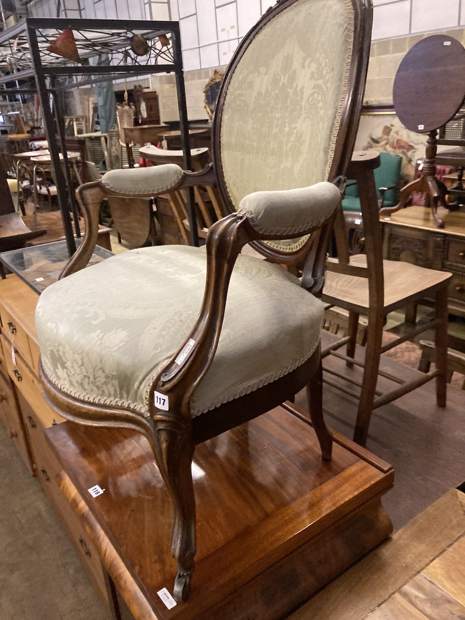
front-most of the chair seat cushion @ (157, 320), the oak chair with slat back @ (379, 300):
chair seat cushion
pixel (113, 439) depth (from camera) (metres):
1.78
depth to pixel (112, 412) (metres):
1.28
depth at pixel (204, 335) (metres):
1.16
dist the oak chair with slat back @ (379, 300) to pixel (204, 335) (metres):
0.85
